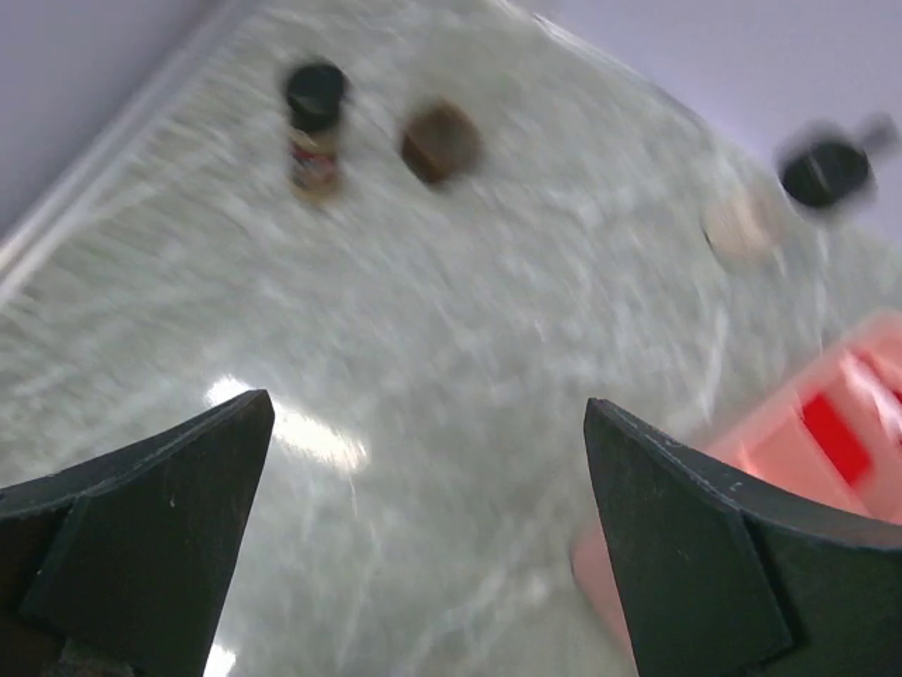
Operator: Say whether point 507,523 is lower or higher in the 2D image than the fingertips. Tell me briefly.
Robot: Point 507,523 is lower in the 2D image.
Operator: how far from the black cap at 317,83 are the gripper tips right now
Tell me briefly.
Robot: Around 249 mm, I'd say.
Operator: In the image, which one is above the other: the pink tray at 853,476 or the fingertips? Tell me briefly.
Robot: In the image, the fingertips are above the pink tray at 853,476.
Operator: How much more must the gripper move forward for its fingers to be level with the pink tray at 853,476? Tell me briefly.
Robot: Estimated 96 mm.
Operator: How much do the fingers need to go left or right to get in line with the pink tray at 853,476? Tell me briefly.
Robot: Roughly 292 mm right.
